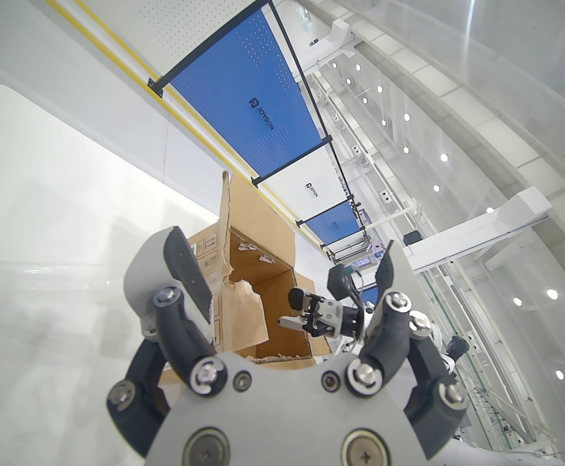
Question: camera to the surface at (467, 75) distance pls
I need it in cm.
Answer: About 620 centimeters.

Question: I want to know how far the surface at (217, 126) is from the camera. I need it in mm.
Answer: 2163 millimeters, roughly.

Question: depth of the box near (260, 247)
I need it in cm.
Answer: Roughly 49 centimeters from the viewpoint.

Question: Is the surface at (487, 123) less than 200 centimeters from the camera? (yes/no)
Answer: no

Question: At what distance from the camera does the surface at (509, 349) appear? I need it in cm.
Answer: Looks like 611 centimeters.

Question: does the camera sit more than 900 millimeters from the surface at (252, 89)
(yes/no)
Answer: yes

